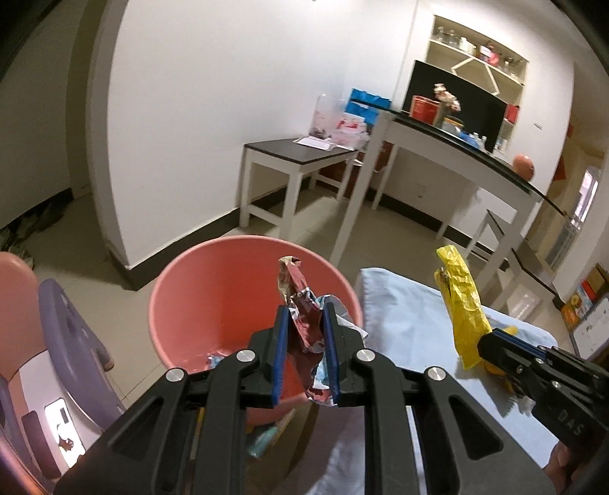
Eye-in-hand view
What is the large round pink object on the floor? A plastic tub
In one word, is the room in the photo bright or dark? Bright
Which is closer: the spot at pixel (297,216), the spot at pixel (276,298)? The spot at pixel (276,298)
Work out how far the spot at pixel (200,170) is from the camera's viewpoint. 32.2in
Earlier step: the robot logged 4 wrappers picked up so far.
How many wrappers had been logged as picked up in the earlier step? 4 wrappers
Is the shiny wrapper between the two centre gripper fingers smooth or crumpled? Crumpled
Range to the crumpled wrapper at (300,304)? 4.8in
